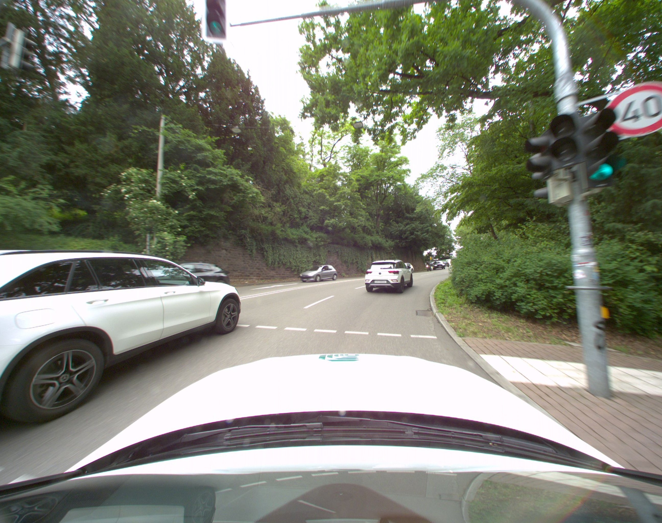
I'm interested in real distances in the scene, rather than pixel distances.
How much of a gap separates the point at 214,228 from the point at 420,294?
14427 millimetres

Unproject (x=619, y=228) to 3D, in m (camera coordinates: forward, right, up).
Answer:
(5.90, 6.77, 0.74)

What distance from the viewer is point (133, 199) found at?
1245 centimetres

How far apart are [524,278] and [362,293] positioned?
6.51 m

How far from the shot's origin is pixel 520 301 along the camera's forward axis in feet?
19.4

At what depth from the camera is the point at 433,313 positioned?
7268mm

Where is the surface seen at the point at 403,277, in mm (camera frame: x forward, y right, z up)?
(12157, 3321, -850)

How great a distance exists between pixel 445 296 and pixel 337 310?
400 cm

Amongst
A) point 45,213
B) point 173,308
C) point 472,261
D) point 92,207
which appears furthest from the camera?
point 92,207

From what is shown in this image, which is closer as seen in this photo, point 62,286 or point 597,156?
point 62,286

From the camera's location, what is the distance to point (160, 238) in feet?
45.0

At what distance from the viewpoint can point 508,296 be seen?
249 inches

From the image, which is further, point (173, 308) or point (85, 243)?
point (85, 243)

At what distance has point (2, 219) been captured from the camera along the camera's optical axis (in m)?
9.09

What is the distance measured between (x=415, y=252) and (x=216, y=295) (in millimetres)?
41285

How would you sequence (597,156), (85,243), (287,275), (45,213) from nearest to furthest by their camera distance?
1. (597,156)
2. (45,213)
3. (85,243)
4. (287,275)

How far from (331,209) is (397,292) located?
64.7 feet

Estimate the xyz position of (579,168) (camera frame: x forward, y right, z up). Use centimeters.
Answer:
(289, 285, 106)

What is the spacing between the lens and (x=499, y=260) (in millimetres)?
6809

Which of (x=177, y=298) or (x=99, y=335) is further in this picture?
(x=177, y=298)

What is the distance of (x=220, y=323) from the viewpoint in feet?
16.4

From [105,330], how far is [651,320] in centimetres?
1008

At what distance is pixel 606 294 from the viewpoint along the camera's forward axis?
5.33 m
